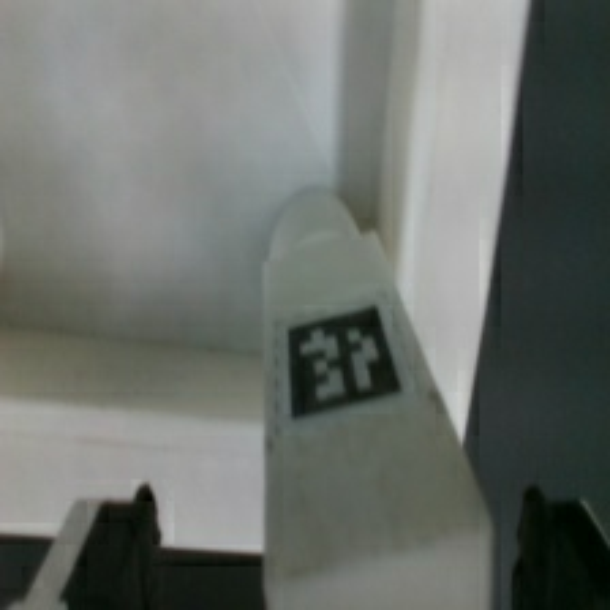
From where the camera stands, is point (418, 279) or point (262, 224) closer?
point (418, 279)

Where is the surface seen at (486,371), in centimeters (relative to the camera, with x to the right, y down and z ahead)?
(6.9, 1.6, 16.8)

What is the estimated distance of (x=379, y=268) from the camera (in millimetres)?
105

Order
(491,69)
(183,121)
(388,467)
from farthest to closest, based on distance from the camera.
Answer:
(183,121) → (491,69) → (388,467)

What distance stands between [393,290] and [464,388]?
0.163 feet

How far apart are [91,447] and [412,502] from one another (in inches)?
4.10

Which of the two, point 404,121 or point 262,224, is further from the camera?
point 262,224

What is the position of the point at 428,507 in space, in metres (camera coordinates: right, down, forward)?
(0.018, 0.018, 0.065)

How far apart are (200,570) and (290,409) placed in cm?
11.6

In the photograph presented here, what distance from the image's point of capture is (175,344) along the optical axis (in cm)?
15.3

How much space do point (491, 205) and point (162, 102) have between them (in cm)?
10.1

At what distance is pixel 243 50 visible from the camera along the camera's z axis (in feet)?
0.44

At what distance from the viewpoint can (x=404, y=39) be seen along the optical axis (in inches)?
4.95

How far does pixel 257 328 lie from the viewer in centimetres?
15.4

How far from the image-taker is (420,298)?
0.419ft

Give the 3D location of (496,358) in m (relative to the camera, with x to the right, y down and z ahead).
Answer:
(0.073, 0.013, 0.167)

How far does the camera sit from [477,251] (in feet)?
0.41

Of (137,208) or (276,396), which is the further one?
(137,208)

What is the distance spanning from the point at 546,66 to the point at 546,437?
84 millimetres

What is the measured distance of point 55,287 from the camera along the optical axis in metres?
0.14

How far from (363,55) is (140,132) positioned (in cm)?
7.2

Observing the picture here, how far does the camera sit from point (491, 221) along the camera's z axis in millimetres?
124

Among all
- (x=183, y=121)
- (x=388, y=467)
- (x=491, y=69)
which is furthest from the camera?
(x=183, y=121)
